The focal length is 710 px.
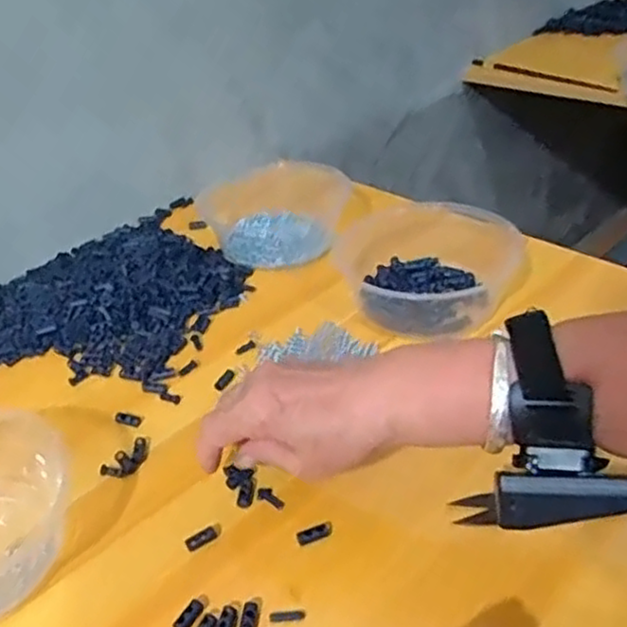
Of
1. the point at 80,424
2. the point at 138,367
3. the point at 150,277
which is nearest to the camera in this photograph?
the point at 80,424

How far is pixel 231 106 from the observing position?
71.3 cm

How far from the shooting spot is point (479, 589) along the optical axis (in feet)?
1.22

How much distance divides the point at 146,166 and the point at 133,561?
0.43 m

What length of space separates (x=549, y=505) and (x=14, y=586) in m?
0.29

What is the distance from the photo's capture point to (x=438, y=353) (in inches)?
14.61

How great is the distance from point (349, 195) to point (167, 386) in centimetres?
29.8

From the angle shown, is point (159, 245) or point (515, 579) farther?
point (159, 245)

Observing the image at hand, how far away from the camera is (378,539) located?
401 mm

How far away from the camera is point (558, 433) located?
34.3 centimetres

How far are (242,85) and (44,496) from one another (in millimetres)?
449

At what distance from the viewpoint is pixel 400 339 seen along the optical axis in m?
0.54

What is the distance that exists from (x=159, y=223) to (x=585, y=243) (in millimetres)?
892

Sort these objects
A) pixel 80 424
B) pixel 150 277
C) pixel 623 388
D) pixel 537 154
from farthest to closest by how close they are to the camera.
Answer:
pixel 537 154, pixel 150 277, pixel 80 424, pixel 623 388

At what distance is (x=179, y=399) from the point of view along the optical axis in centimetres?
50.2

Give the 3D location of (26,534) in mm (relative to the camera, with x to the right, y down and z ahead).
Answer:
(-174, 134, 412)

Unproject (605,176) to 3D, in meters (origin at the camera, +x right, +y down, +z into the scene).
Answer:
(0.479, -0.226, 1.220)

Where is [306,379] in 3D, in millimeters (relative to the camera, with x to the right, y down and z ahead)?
(-5, 36, 381)

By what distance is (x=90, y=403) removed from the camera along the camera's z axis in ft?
1.67

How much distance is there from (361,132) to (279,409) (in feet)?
1.78

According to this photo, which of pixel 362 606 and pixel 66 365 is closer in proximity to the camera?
pixel 362 606

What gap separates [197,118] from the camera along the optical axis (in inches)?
27.76

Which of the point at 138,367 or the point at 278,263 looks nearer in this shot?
the point at 138,367
